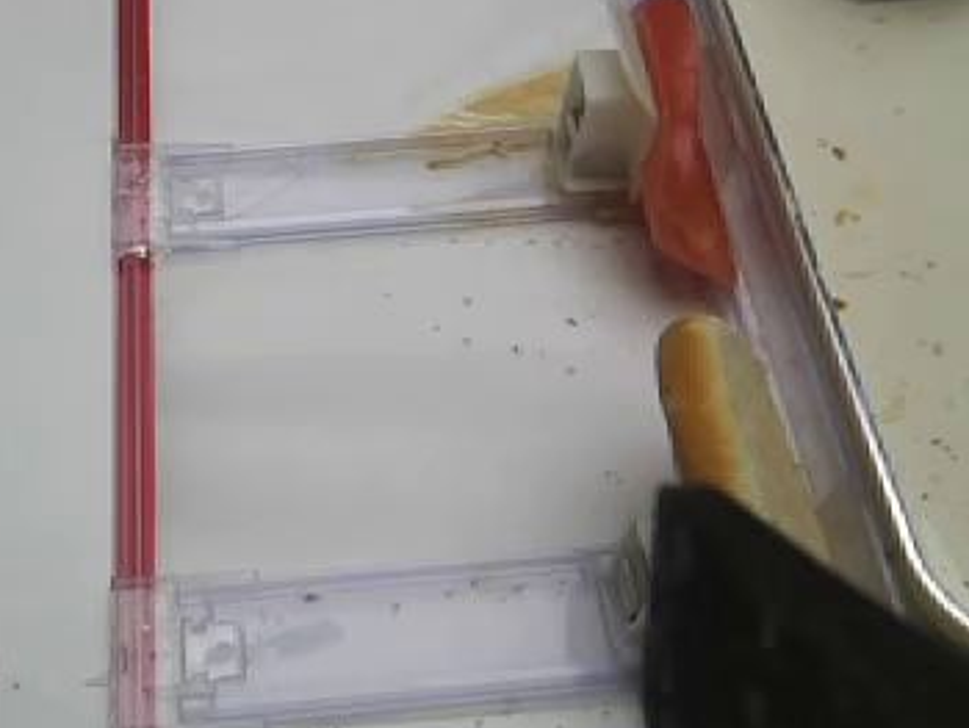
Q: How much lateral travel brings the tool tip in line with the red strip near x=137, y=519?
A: left: 4.4 centimeters
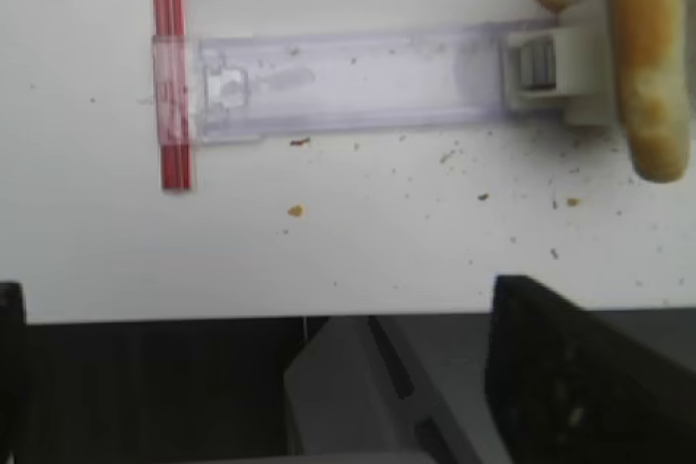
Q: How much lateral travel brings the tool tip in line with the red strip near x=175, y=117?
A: left: 2.8 centimeters
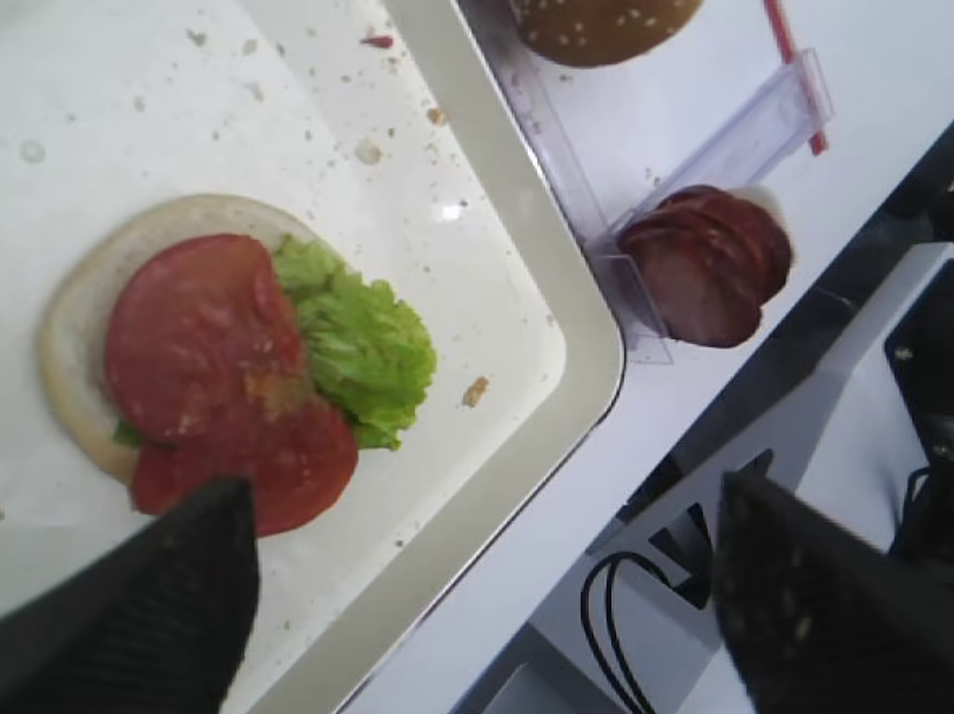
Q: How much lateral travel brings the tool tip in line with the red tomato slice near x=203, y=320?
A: left: 7.2 centimeters
